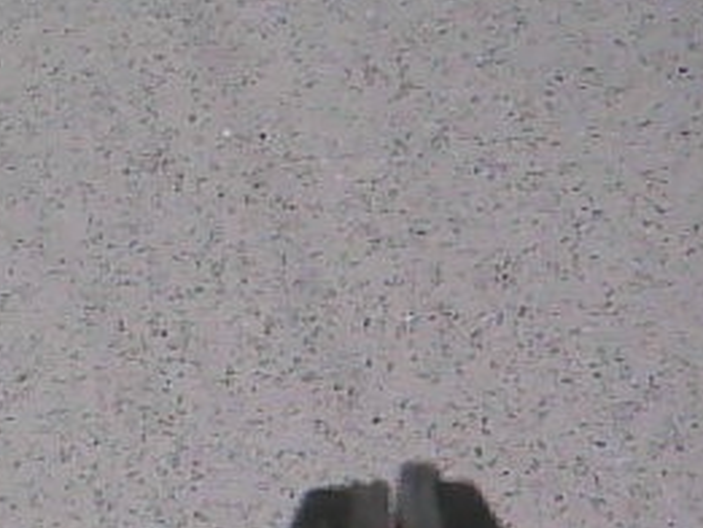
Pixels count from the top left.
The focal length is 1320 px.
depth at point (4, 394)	43 cm.
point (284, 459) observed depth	38 cm.
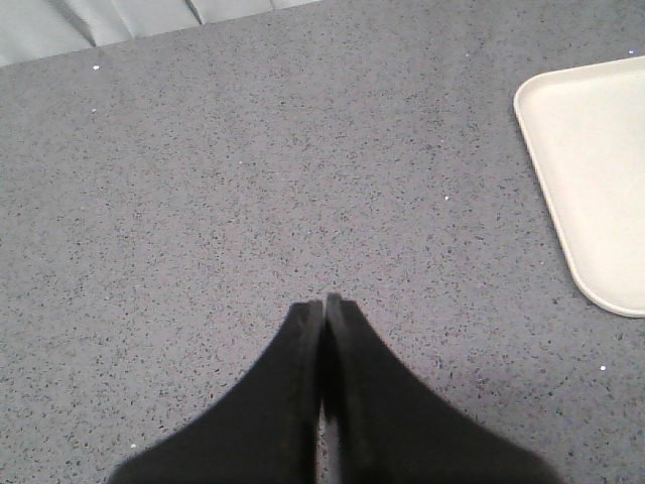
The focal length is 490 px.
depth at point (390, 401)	7 cm.
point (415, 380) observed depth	8 cm.
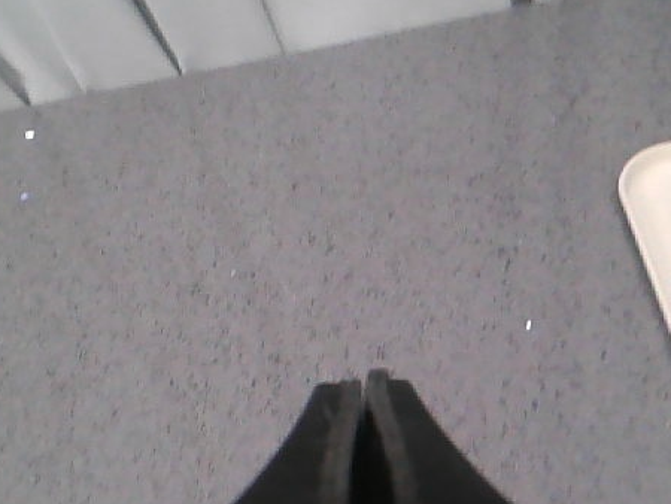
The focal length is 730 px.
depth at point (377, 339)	41 cm.
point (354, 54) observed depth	60 cm.
